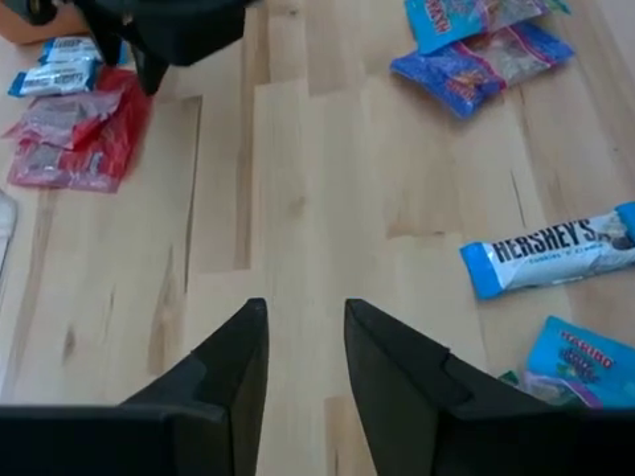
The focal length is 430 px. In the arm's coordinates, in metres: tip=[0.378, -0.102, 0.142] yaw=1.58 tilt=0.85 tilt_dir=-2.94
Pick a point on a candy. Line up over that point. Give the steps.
Candy: at (580, 249)
Going straight down, the gripper lands at: (344, 394)
Gap right in the image ≈ 0.130 m
Gap up in the image ≈ 0.065 m
Image right, in the arm's axes = (cos(yaw), sin(yaw)) = (cos(1.58), sin(1.58)) = (-0.009, 1.000)
Image up, in the arm's axes = (-sin(yaw), cos(yaw)) = (-1.000, -0.009)
Move = gap right × image right + gap up × image up = 0.130 × (-0.009, 1.000) + 0.065 × (-1.000, -0.009) = (-0.066, 0.129) m
New position = tip + move = (0.378, -0.102) + (-0.066, 0.129) = (0.312, 0.027) m
Distance to move = √((-0.066)² + 0.129²) = 0.145 m
Lined up already (within 0.02 m)? 0.145 ≥ 0.02, so no
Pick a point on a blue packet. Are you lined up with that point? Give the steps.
Blue packet: at (478, 66)
Going straight down, the gripper lands at: (344, 394)
Gap right in the image ≈ 0.106 m
Gap up in the image ≈ 0.199 m
Image right, in the arm's axes = (cos(yaw), sin(yaw)) = (cos(1.58), sin(1.58)) = (-0.009, 1.000)
Image up, in the arm's axes = (-sin(yaw), cos(yaw)) = (-1.000, -0.009)
Move = gap right × image right + gap up × image up = 0.106 × (-0.009, 1.000) + 0.199 × (-1.000, -0.009) = (-0.200, 0.104) m
New position = tip + move = (0.378, -0.102) + (-0.200, 0.104) = (0.178, 0.002) m
Distance to move = √((-0.200)² + 0.104²) = 0.225 m
Lined up (within 0.02 m)? 0.225 ≥ 0.02, so no
